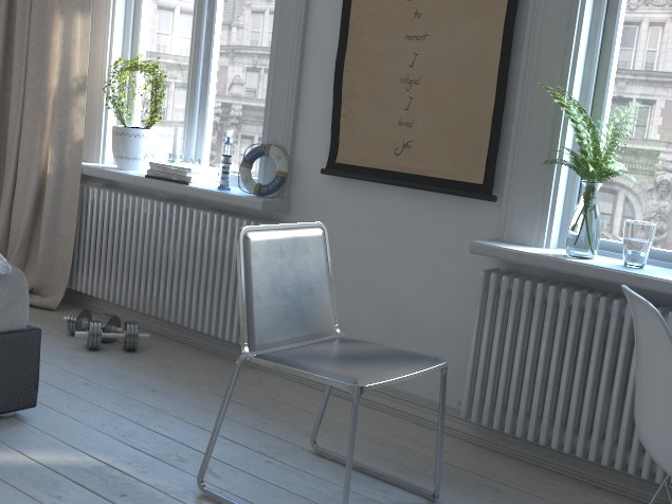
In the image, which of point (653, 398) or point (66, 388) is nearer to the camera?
point (653, 398)

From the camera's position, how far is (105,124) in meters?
4.71

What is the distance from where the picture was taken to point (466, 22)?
3417 mm

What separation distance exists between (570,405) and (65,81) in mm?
2823

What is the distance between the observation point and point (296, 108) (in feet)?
12.9

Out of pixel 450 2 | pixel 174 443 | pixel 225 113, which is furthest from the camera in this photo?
pixel 225 113

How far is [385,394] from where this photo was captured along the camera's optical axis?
3.75 meters

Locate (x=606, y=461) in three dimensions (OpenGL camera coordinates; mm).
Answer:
(873, -675, -3101)

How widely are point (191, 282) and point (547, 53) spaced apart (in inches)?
73.1

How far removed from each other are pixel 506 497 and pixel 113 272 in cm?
230

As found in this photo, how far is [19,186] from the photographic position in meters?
4.70

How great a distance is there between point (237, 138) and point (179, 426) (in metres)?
1.55

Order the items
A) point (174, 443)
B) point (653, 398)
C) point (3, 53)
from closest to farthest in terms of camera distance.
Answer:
1. point (653, 398)
2. point (174, 443)
3. point (3, 53)

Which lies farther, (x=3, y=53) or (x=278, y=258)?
(x=3, y=53)

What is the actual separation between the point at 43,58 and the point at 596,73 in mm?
2641

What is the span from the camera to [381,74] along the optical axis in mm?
3645

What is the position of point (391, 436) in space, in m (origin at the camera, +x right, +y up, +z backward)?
(0.20, -0.67, -3.45)

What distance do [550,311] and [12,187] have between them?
2.88 metres

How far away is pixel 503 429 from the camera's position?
3.46 meters

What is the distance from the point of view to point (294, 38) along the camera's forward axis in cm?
392

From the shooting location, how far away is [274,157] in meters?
3.98

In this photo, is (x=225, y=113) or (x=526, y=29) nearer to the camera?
(x=526, y=29)

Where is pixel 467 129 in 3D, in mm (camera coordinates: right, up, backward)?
(475, 445, -3447)
